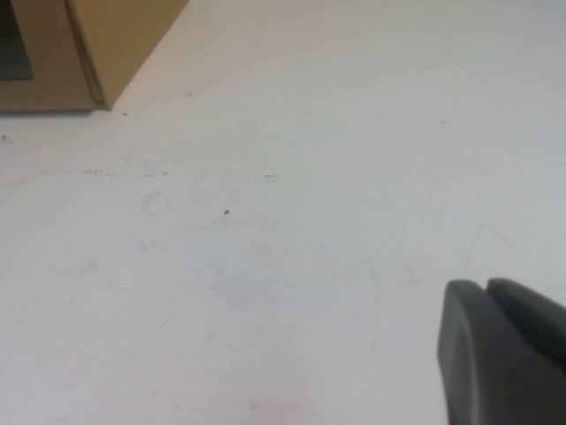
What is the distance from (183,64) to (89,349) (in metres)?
0.35

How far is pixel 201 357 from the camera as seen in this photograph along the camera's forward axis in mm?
267

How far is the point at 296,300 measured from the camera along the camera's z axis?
0.29m

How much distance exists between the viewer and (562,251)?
11.90 inches

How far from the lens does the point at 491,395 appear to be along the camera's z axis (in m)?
0.08

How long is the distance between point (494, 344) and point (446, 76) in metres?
0.43

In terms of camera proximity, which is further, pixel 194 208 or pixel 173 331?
pixel 194 208

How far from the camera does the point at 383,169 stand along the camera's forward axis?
1.240 ft

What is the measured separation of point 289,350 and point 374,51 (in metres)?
0.36

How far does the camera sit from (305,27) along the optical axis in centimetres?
59.8

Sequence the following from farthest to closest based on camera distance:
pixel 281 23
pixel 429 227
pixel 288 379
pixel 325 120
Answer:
pixel 281 23, pixel 325 120, pixel 429 227, pixel 288 379

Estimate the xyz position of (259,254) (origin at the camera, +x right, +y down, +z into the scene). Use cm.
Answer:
(-1.4, 2.5, 32.1)

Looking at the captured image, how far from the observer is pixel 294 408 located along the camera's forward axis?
9.49 inches

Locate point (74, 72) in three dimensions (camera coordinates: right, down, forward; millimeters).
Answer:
(-173, -117, 448)

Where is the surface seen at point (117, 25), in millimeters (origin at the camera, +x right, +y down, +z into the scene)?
(-149, -168, 485)

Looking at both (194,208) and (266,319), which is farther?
(194,208)

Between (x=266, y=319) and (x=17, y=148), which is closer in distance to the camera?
(x=266, y=319)

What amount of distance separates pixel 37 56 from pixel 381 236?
1.052 feet

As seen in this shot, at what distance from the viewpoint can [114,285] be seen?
0.31m

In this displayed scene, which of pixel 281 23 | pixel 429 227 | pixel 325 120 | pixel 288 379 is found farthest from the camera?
pixel 281 23

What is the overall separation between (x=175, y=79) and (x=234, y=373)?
0.35 m

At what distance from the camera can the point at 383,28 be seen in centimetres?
57.5

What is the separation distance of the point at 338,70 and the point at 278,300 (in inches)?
11.31
